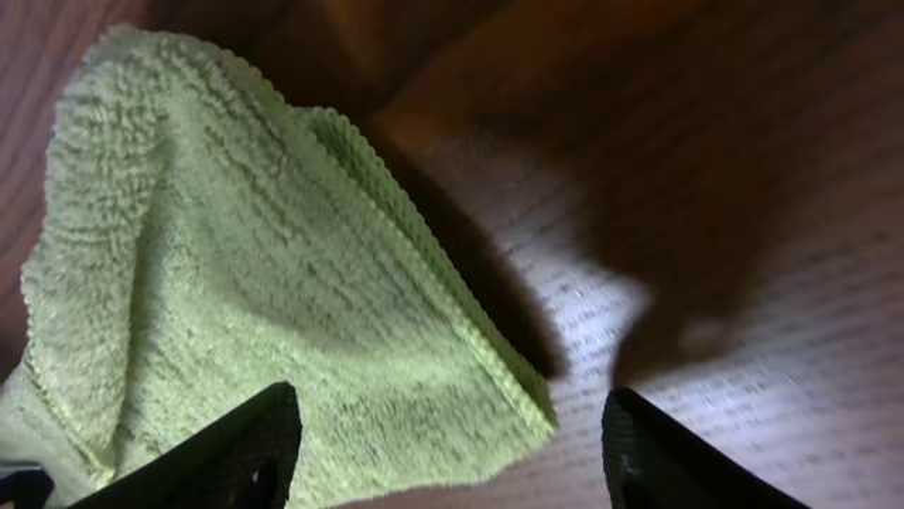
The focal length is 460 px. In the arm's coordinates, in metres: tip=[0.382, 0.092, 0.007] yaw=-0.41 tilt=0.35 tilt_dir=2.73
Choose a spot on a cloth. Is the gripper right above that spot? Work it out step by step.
Cloth: pixel (187, 327)
Going straight down, the gripper lands at: (462, 391)
Offset right in the picture ≈ -0.082 m
Offset up in the picture ≈ -0.001 m
Picture right, in the arm's axes = (cos(yaw), sin(yaw)) = (cos(-0.41), sin(-0.41)) = (0.917, -0.399)
Picture up, in the arm's axes = (-sin(yaw), cos(yaw)) = (0.399, 0.917)
Move = offset right × picture right + offset up × picture up = -0.082 × (0.917, -0.399) + (-0.001) × (0.399, 0.917) = (-0.076, 0.032) m
New position = tip + move = (0.382, 0.092) + (-0.076, 0.032) = (0.306, 0.124) m
Length of the move = √((-0.076)² + 0.032²) = 0.082 m
Lined up (within 0.02 m)? 0.082 ≥ 0.02, so no
